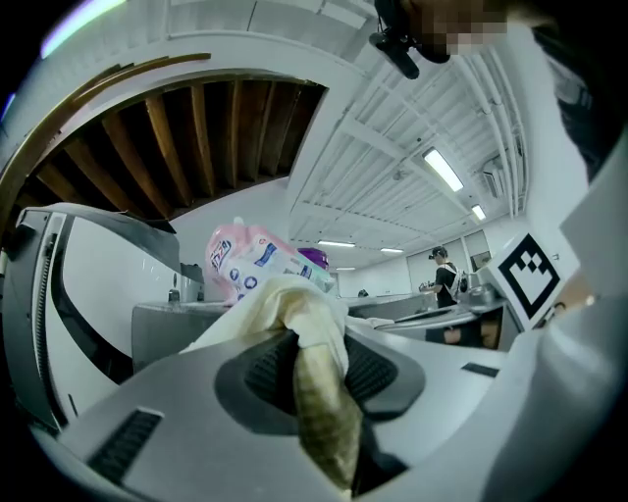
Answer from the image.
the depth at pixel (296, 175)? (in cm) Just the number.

173.7

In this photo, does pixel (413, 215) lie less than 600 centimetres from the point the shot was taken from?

yes

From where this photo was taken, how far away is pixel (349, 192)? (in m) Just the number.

2.415

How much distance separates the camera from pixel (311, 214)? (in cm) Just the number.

291.2

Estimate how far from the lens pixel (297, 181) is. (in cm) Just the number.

184.7

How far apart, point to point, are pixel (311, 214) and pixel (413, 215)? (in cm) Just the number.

236.5

